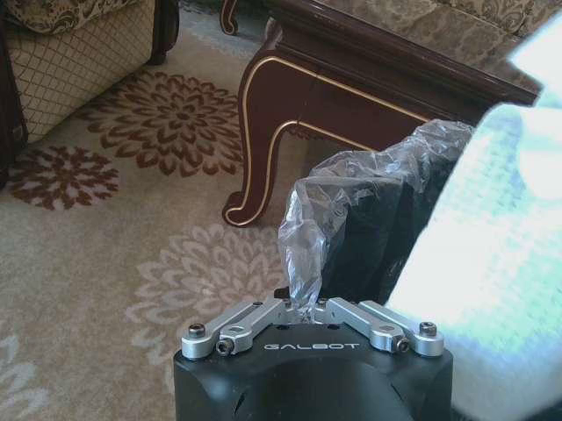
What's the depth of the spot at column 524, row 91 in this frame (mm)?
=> It's roughly 498 millimetres from the lens.
